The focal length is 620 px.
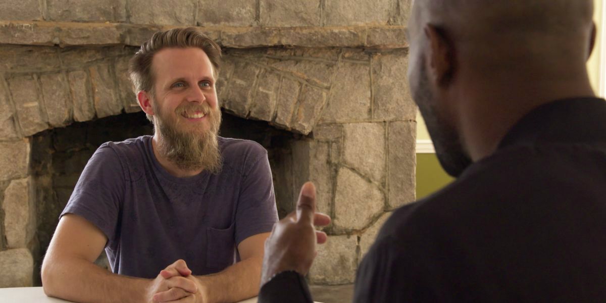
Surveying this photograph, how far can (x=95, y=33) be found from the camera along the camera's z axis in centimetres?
285

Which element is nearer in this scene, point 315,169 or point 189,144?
point 189,144

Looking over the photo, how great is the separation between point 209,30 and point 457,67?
2.41m

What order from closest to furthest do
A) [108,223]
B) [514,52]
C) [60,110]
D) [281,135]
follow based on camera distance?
[514,52]
[108,223]
[60,110]
[281,135]

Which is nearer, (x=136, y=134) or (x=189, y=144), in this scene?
(x=189, y=144)

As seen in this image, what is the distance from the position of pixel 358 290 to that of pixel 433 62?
0.89ft

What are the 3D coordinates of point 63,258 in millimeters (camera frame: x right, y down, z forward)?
(-599, 268, 1548)

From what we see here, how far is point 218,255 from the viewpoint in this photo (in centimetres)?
174

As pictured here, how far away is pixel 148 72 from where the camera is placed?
1.95 m

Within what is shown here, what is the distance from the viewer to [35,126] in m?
2.95

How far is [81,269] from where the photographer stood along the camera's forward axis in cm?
150

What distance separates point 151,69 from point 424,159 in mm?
3073

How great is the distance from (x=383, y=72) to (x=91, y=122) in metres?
1.61

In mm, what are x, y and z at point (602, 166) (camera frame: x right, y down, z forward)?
(288, 14, 596)

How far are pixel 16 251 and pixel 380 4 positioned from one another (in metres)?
2.17

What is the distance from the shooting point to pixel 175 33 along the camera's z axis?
190cm

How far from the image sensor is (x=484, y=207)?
0.54m

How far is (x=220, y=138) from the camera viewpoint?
197cm

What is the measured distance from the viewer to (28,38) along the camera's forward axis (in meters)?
2.80

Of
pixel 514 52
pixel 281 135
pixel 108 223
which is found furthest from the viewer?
pixel 281 135

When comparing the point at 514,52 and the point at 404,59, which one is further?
the point at 404,59

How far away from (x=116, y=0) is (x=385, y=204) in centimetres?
171

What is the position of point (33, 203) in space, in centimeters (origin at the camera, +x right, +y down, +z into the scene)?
(-135, 26, 309)
